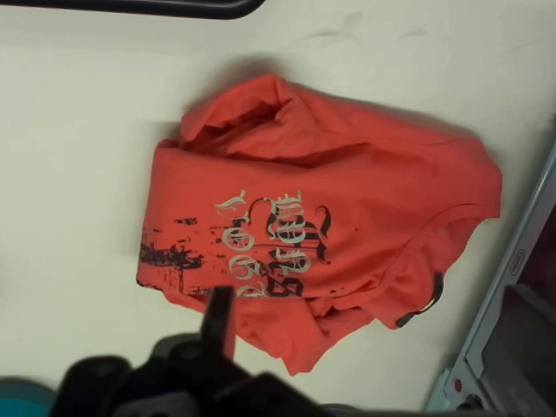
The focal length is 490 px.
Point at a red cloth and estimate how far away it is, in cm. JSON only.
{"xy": [322, 201], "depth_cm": 39.5}
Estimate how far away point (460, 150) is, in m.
0.406
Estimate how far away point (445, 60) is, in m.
0.386
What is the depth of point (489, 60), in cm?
38.9
